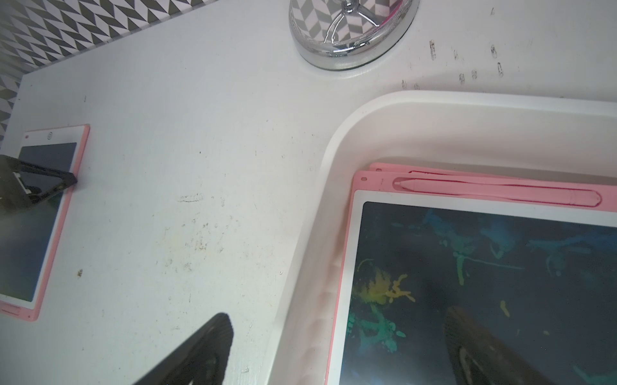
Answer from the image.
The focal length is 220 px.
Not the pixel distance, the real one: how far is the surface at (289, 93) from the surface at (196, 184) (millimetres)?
155
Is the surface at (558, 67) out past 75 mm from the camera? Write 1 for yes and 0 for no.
1
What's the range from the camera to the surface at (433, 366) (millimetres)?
67
